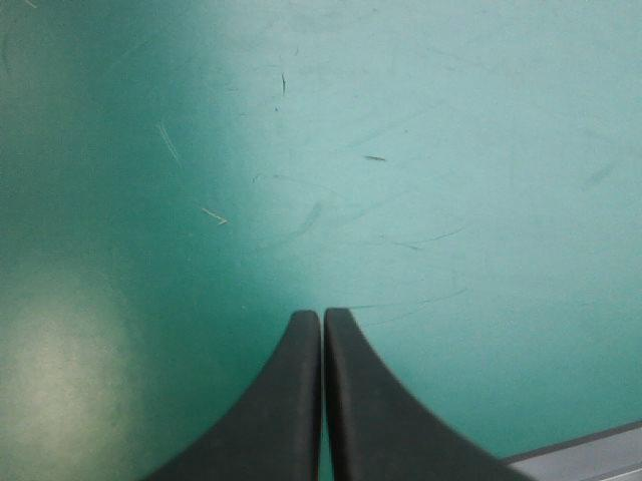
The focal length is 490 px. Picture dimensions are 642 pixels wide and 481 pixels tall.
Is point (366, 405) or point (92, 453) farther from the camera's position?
point (92, 453)

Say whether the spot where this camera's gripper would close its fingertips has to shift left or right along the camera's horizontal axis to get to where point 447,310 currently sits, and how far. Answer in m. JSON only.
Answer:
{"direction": "right", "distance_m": 0.051}

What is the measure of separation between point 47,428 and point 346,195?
0.461 feet

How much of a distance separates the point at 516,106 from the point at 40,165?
19.8 cm

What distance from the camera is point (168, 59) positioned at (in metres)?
0.207

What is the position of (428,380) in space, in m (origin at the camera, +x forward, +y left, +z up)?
(0.196, -0.044, -0.065)

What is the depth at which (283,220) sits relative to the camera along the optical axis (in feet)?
0.659

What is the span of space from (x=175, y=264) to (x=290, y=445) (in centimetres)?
13.9

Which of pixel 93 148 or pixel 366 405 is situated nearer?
pixel 366 405

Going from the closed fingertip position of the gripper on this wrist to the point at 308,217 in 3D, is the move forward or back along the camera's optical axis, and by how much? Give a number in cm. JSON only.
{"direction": "forward", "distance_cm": 8.2}

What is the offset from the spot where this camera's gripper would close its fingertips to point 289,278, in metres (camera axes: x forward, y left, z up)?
(0.077, 0.013, 0.007)

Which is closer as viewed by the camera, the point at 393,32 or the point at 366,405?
the point at 366,405

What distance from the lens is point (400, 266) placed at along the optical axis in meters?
0.203

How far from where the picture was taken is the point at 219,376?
0.620 ft

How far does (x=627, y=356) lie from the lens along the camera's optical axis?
0.205 m

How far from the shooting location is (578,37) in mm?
226

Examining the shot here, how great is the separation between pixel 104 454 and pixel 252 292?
0.254 ft

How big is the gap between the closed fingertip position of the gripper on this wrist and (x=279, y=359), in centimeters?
3.0

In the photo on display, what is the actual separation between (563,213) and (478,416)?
9.1 centimetres

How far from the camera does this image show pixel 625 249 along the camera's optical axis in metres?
0.213

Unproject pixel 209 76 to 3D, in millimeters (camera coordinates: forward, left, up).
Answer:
(207, 45, 58)

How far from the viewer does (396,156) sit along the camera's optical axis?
0.210 meters

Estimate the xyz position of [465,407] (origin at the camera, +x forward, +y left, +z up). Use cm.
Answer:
(19.6, -5.8, -7.5)

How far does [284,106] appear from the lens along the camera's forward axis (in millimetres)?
208

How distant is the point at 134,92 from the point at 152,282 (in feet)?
0.254
